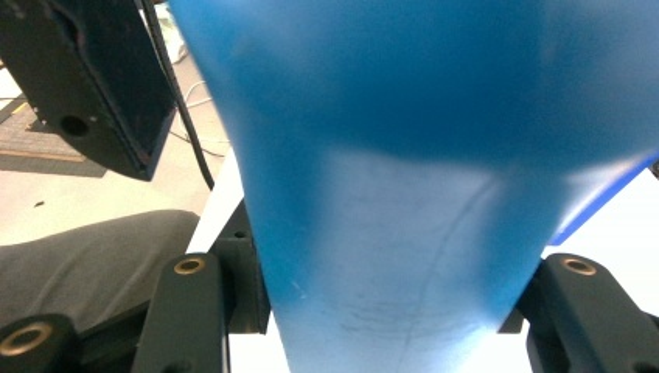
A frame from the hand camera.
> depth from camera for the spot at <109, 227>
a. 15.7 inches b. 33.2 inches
a
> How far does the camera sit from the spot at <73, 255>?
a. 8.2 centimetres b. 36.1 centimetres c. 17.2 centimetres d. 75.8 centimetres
b
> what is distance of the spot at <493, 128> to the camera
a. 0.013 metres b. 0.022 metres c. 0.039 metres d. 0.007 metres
c
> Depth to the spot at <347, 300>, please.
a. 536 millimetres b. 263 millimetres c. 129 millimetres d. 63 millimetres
d
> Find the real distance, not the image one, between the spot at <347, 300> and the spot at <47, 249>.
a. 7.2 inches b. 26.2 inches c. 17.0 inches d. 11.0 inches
c
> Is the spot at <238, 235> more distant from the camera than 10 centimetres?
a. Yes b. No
b
